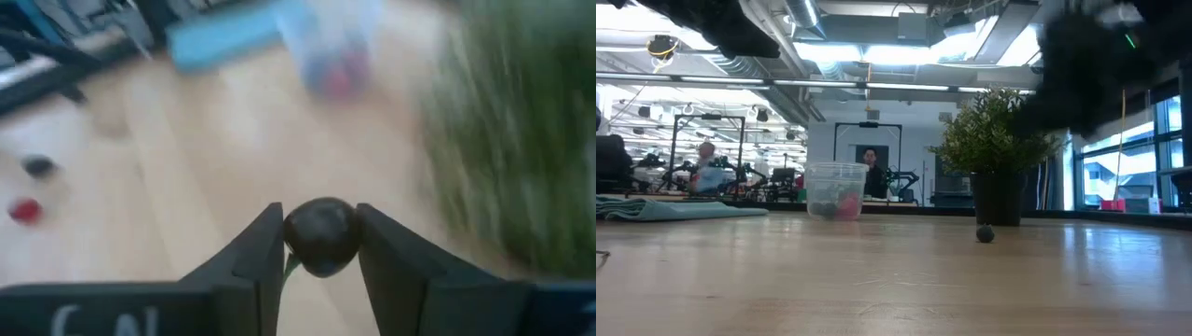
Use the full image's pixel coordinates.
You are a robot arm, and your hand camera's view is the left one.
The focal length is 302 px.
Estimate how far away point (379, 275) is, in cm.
8.3
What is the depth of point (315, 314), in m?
0.205
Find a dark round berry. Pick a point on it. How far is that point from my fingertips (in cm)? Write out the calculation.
Where the fingertips would meet: pixel (327, 218), depth ≈ 10.9 cm
Dark round berry: pixel (321, 236), depth ≈ 10.1 cm
Forward = object depth − fingertip depth = 10.1 − 10.9 = -0.8 cm
Right of the fingertips ≈ -0.3 cm
Down from the fingertips ≈ 0.5 cm
Total distance = √(forward² + right² + down²) = √((-0.8)² + (-0.3)² + 0.5²) = 1.0 cm
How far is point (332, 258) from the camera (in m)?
0.101
